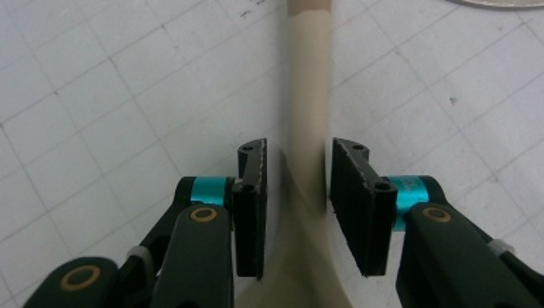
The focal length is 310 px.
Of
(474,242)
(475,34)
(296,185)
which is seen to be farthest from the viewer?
(475,34)

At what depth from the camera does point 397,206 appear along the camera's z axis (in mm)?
76

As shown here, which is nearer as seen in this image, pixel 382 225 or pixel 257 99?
pixel 382 225

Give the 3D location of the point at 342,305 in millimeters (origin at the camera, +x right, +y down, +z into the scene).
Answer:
(21, 46, 92)

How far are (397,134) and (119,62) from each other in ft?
0.36

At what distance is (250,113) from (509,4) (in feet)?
0.35

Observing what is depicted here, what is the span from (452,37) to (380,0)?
0.03 m

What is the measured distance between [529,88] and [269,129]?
0.10 m

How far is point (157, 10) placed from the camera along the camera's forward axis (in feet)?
0.39

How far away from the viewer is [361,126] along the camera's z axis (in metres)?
0.11

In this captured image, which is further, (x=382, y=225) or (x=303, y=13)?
(x=303, y=13)

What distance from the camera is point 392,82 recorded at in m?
0.12

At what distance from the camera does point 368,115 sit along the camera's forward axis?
11.4 cm

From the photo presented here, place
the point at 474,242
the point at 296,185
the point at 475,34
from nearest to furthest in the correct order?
the point at 474,242 → the point at 296,185 → the point at 475,34

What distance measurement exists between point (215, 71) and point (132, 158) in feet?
0.15

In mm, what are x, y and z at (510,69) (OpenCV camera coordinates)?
(89, -31, 114)

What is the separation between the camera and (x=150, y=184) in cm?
11.1

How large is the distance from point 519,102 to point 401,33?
4.9 centimetres

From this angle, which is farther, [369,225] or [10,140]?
[10,140]

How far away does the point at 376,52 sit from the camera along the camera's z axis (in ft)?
0.39

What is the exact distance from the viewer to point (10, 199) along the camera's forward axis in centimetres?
11.1

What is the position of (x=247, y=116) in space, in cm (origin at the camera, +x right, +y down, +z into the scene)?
(-0.9, -1.4, 11.3)

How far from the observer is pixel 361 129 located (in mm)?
113
